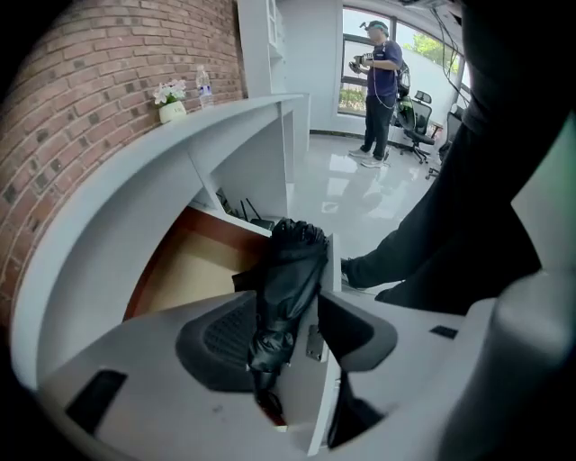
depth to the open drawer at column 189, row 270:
7.7 inches
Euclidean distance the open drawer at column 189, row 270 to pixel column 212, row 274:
1.7 inches
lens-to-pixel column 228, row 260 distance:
8.8 inches
